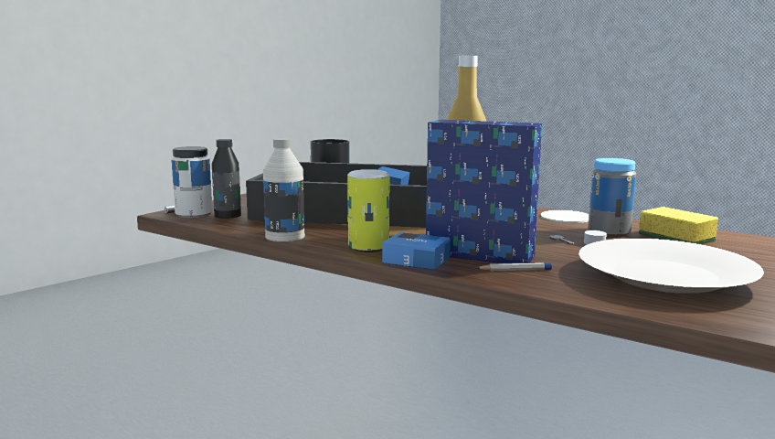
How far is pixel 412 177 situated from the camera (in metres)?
1.44

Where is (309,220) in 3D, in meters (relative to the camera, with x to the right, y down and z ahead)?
(-0.145, 0.003, 1.241)

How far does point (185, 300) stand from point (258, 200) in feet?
6.96

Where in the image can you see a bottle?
[283, 194]

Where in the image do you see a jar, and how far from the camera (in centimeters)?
[612, 197], 113.0 centimeters

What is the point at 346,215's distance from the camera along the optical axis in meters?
1.23

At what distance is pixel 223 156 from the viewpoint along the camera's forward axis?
4.115 feet

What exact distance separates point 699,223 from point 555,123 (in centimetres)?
371.2

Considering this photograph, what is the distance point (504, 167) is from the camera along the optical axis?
961 mm

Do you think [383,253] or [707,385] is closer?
[383,253]

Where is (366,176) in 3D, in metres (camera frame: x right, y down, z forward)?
(-0.031, -0.065, 1.019)

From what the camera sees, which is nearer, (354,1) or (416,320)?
(416,320)

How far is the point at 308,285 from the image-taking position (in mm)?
3416

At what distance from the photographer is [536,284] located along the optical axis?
896 mm

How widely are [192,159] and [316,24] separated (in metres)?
3.33

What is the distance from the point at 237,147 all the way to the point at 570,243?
325.7cm

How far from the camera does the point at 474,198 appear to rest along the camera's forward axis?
98.8cm

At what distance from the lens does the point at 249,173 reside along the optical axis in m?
4.17
